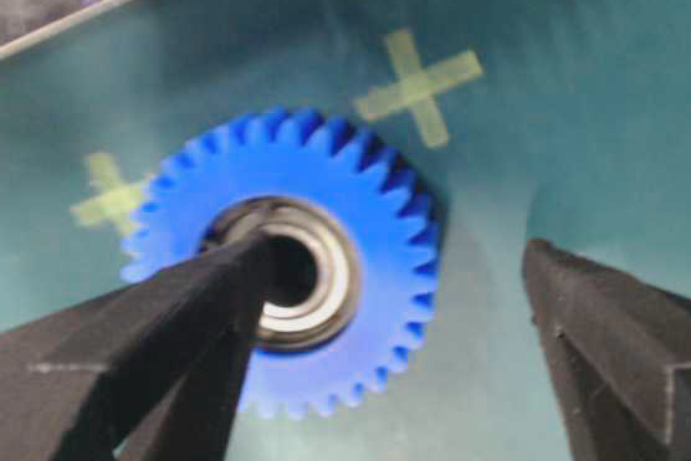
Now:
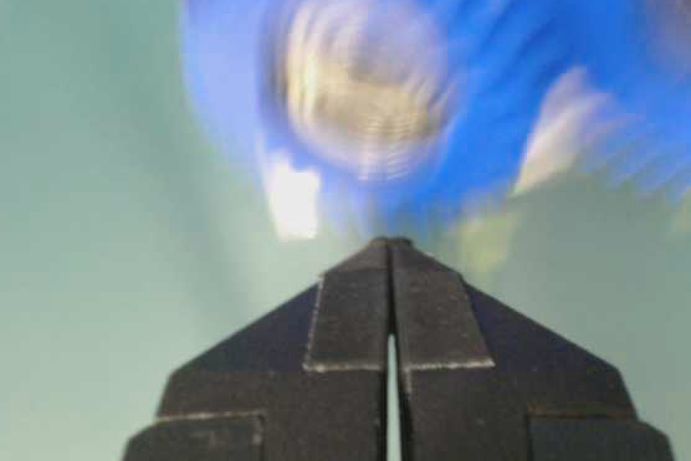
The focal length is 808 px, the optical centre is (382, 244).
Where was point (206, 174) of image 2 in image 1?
out of view
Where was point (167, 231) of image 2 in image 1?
out of view
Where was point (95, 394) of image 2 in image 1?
out of view
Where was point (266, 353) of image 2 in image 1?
on the gripper
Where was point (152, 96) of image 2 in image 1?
out of view
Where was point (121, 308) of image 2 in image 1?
out of view
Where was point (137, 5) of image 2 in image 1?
out of view
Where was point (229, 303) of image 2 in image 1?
out of view
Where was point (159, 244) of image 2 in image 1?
out of view
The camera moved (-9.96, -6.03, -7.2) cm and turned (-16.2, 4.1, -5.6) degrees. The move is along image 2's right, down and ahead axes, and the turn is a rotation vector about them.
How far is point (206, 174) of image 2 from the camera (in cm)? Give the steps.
In image 1: out of view, so can't triangulate
Depth by eye ~ 23.6 cm
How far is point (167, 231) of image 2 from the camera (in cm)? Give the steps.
In image 1: out of view, so can't triangulate
Depth by eye ~ 24.9 cm
